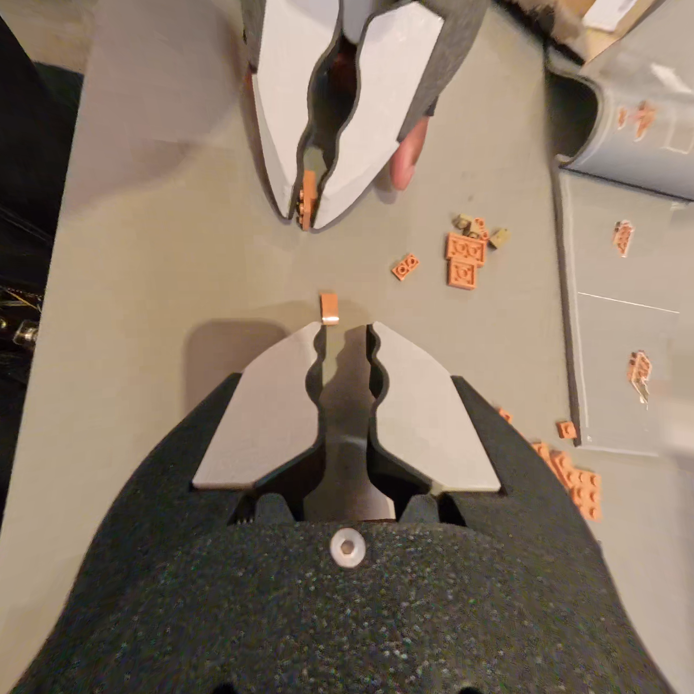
[INFO] the printed booklet at (631, 300) range from camera: 190 millimetres
[INFO] camera depth of the point at (322, 137): 178 millimetres
[INFO] estimated depth of the point at (95, 135): 153 millimetres
[INFO] dist the printed booklet at (631, 300) to the point at (343, 223): 193 millimetres
[INFO] camera depth of the point at (200, 20): 180 millimetres
[INFO] measured distance the point at (387, 515) to the point at (432, 291): 121 millimetres
[INFO] the point at (432, 291) distance to camera: 169 millimetres
[INFO] dist the point at (200, 20) to the point at (683, 674): 451 millimetres
